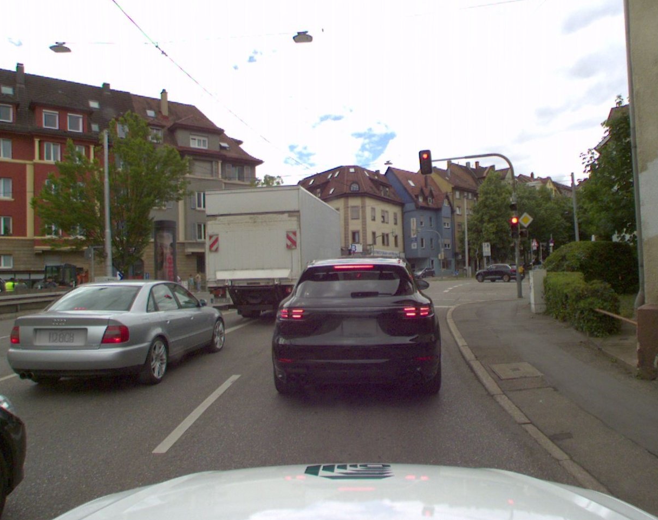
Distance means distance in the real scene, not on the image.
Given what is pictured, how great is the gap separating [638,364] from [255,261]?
9290mm

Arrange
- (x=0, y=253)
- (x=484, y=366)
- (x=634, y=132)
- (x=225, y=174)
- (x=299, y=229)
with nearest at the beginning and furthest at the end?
(x=634, y=132)
(x=484, y=366)
(x=299, y=229)
(x=0, y=253)
(x=225, y=174)

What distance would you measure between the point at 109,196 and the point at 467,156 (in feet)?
69.0

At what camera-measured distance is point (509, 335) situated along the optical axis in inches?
380

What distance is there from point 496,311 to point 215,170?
46.3 metres

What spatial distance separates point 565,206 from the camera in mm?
73308

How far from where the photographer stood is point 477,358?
7865 millimetres

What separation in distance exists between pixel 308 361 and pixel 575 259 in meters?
12.1

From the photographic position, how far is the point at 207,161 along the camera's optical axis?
183ft

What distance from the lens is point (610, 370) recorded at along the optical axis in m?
6.43

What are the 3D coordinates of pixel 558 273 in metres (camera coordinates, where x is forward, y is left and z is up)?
(12.77, -5.62, -0.32)

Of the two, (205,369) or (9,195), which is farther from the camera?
(9,195)

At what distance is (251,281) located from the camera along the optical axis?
13570mm

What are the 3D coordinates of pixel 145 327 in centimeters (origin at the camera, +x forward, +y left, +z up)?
(681, 236, -86)

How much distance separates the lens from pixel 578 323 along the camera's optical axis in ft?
30.2

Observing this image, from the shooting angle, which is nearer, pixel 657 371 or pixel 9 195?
pixel 657 371

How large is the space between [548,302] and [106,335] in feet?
31.9

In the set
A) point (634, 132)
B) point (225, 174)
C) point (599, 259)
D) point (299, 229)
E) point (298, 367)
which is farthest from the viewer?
point (225, 174)

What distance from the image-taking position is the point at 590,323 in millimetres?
8469

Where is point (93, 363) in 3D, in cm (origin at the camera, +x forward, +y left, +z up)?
(623, 277, -120)

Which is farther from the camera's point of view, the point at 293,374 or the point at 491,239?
the point at 491,239

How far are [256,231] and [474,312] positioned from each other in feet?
20.4

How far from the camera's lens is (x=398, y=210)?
77964 millimetres
